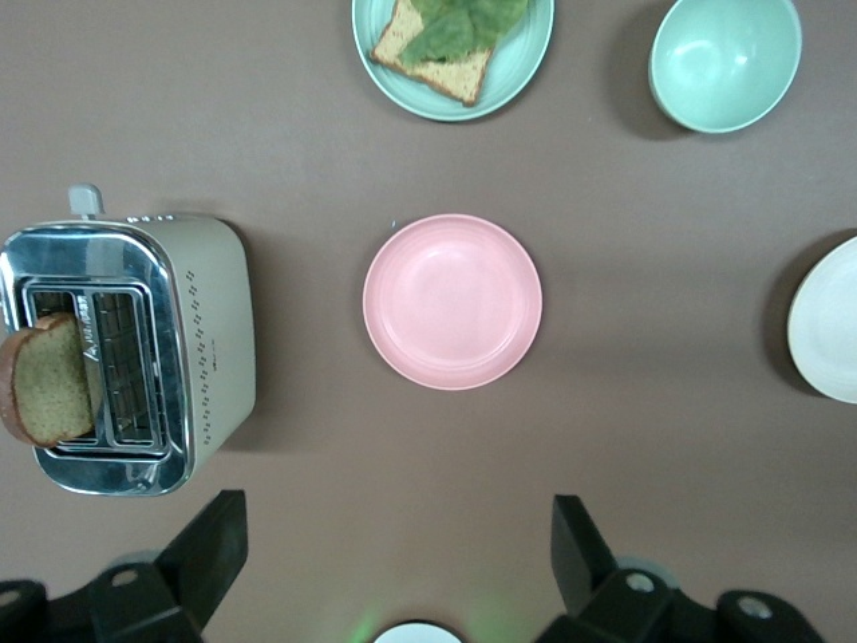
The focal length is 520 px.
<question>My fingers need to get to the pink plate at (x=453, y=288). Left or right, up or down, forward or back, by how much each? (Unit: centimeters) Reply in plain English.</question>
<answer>For the tool tip to get to the pink plate, move it 3.3cm right, 6.8cm up and 43.6cm forward.</answer>
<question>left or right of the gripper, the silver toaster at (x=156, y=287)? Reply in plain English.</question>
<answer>To line up with the silver toaster, the gripper must shift left.</answer>
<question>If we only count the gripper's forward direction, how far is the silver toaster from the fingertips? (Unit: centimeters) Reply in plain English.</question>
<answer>The axial distance from the jaws to the silver toaster is 27.3cm.</answer>
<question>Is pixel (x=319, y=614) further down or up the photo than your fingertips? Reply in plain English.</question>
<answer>In the photo, pixel (x=319, y=614) appears further down.</answer>
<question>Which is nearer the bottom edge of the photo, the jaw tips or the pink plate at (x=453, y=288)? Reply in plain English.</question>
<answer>The jaw tips are nearer the bottom of the photo than the pink plate at (x=453, y=288).</answer>
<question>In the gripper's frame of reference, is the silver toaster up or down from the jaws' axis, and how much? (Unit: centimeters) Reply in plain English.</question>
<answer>The up/down offset of the silver toaster from the tool axis, in the end effector's frame, is 7.2cm up.</answer>
